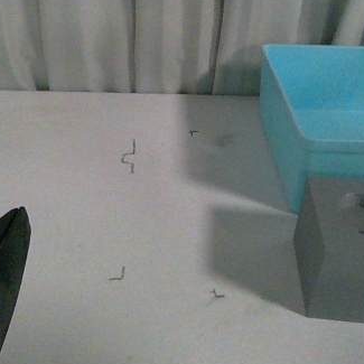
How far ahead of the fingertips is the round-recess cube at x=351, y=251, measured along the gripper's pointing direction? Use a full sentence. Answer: Along the tool axis, the round-recess cube at x=351, y=251 sits beyond the tool tip by 15.8cm.
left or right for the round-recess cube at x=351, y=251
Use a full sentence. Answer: Relative to the gripper, the round-recess cube at x=351, y=251 is on the right.
